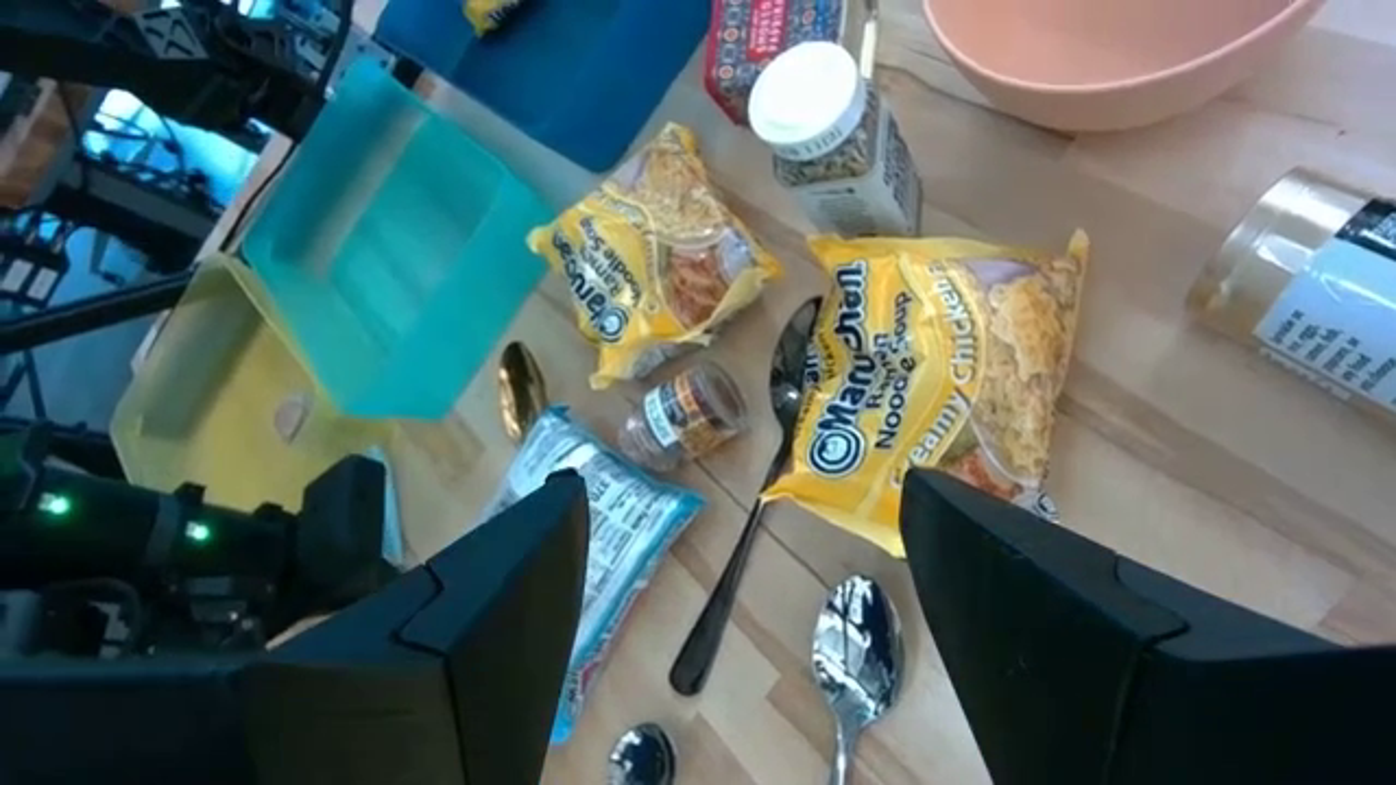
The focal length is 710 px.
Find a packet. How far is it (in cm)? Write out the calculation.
Position in the image: (947, 315)
Edges: (810, 362), (1053, 406)
Size in pixels = √((1053 - 810)² + (406 - 362)²) = 247 px
Real size ≈ 9.7 cm
Depth = focal length × real size / size in pixels = 710 × 9.7 / 247 = 27.9 cm
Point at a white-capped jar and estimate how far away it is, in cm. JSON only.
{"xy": [816, 110], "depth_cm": 26.6}
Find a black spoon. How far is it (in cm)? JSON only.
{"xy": [694, 657], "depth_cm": 34.8}
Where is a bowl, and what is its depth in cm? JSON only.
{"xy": [1082, 64], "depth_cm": 31.9}
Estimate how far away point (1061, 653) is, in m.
0.069
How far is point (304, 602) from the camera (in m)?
0.381
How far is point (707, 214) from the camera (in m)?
0.364
